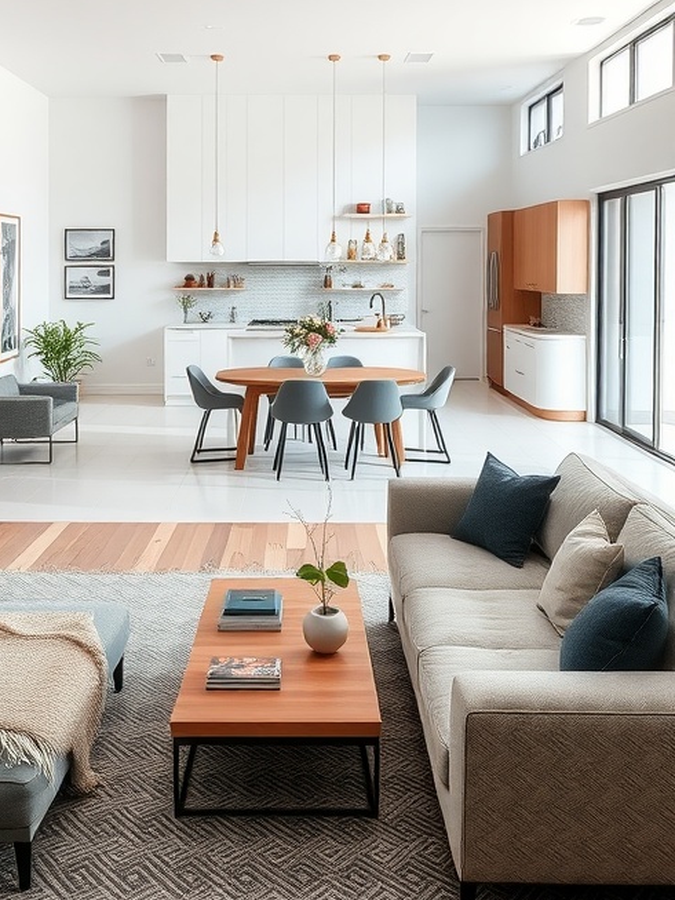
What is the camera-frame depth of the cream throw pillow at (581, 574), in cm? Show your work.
Edges: (609, 534), (538, 610)
True size parallel to the image plane ≈ 29.9 cm
Apparent size = √((609 - 538)² + (610 - 534)²) = 104 px
Focal length ≈ 960 px
Depth = focal length · true size / apparent size = 960 · 29.9 / 104 = 276.0 cm
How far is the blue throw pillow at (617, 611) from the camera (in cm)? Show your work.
Edges: (645, 560), (645, 671)
True size parallel to the image plane ≈ 26.8 cm
Apparent size = 671 - 560 = 111 px
Depth = focal length · true size / apparent size = 960 · 26.8 / 111 = 231.8 cm
